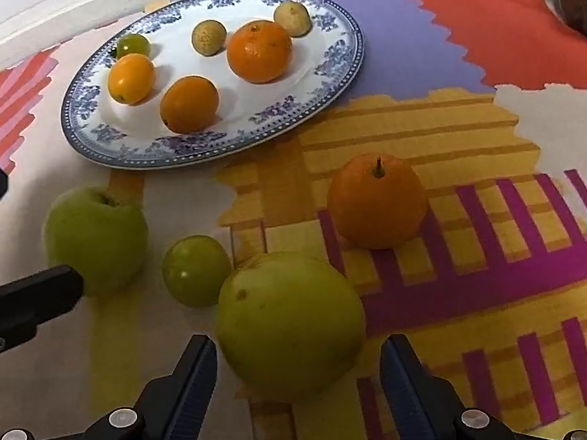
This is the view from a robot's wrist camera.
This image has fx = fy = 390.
### Depth from the camera, the green fruit at <290, 322> as reference: is the blue-patterned plate at <111, 134> closer or farther? Format: JSON
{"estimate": "farther"}

### Imagine someone sliding the blue-patterned plate at <111, 134> over to the orange at <378, 202>. Right or left, in the image? Format: JSON
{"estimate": "right"}

### Based on the image, is the green fruit at <290, 322> less than 2 cm across? Format: JSON
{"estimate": false}

### To reach the green fruit at <290, 322>, which way would the blue-patterned plate at <111, 134> need to slide across the image, right or left? Format: JSON
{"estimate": "right"}

